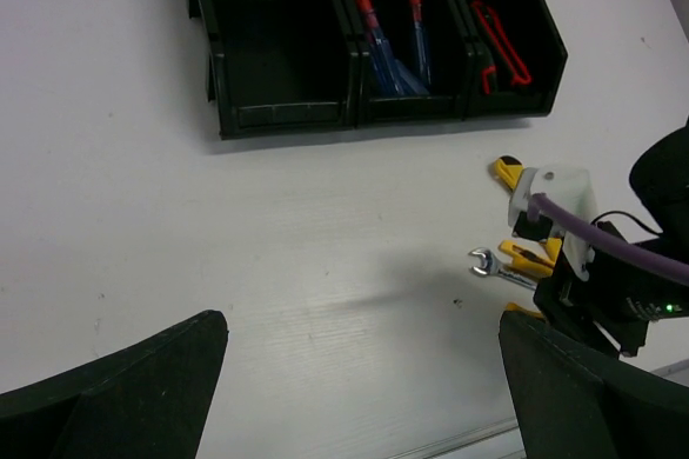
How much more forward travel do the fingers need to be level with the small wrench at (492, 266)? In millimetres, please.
211 mm.
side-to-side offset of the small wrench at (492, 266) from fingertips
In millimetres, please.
Right 119 mm.
